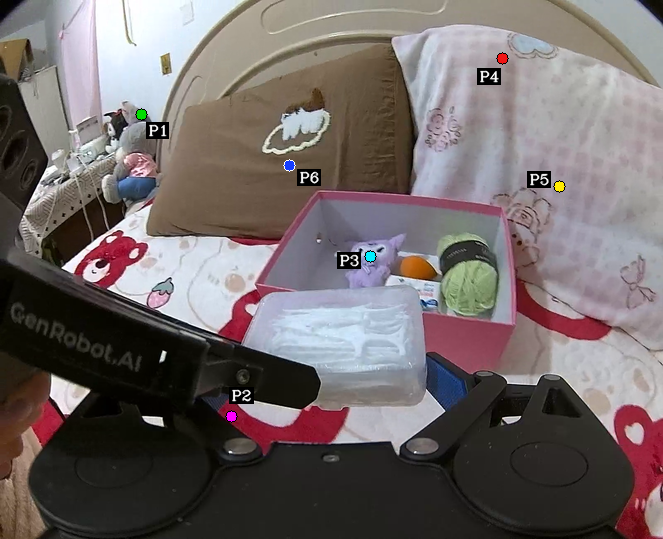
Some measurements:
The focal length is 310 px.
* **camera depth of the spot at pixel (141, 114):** 39.6 in.
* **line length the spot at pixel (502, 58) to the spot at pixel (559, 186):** 7.7 in.
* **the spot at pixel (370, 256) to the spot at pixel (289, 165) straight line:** 8.9 in.
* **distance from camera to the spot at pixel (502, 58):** 11.3 in.
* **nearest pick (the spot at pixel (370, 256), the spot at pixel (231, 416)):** The spot at pixel (231, 416).
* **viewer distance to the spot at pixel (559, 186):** 12.8 in.
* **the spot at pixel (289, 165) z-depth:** 20.3 in.
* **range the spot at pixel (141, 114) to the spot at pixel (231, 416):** 52.4 in.
